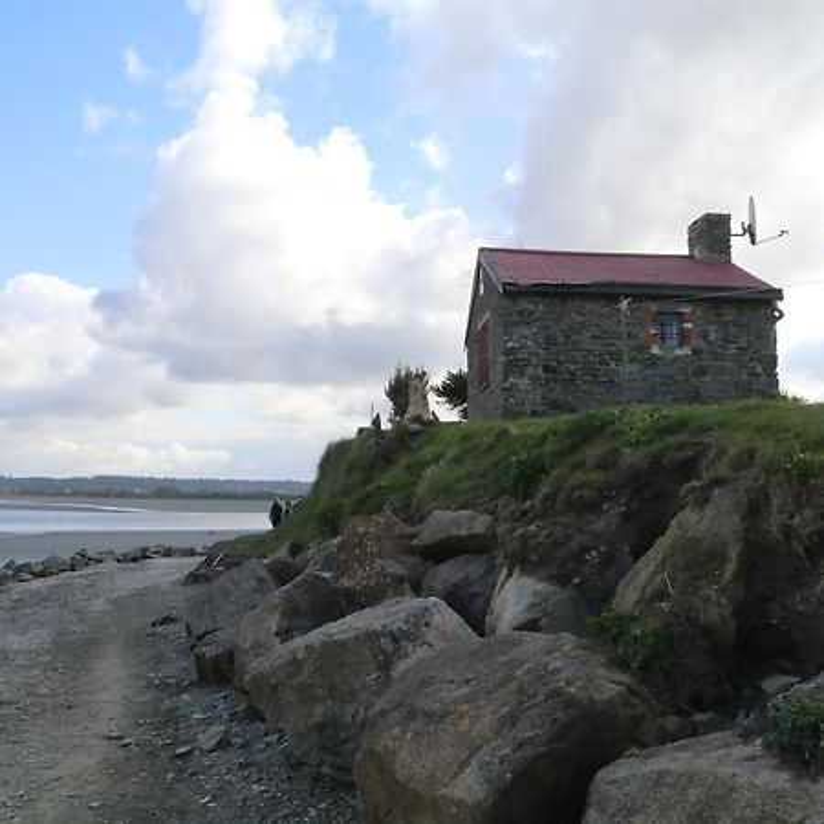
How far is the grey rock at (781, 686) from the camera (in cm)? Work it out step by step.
Edge pixels: (764, 695), (799, 676)
Actual size ≈ 32.7 cm
Apparent size = √((799 − 764)² + (695 − 676)²) = 40 px
Focal length ≈ 930 px
Distance from the camera = focal length × actual size ÷ apparent size = 930 × 32.7 ÷ 40 = 760.3 cm
